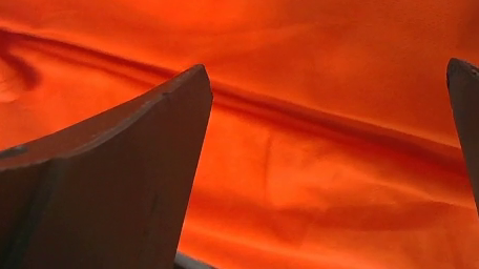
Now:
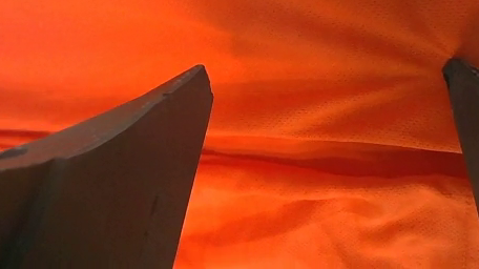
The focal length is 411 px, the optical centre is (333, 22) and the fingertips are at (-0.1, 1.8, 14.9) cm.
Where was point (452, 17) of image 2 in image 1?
out of view
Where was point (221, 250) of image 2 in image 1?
[327, 231]
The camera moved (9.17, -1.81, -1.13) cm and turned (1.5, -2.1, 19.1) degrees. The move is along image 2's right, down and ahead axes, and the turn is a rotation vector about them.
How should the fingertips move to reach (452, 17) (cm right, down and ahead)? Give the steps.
Same point in image 1: out of view, so can't triangulate
Estimated depth ~ 14.0 cm
Right of the camera = (x - centre x) * depth / focal length = (452 - 333) * 14.0 / 411 = 4.1 cm
Down from the camera = (y - centre y) * depth / focal length = (17 - 22) * 14.0 / 411 = -0.2 cm
From the fingertips = (right, down, depth) - fingertips = (4.1, -0.2, 14.0) - (-0.1, 1.8, 14.9) = (4.2, -2.0, -0.9) cm
Is that point where the fingertips would close? no
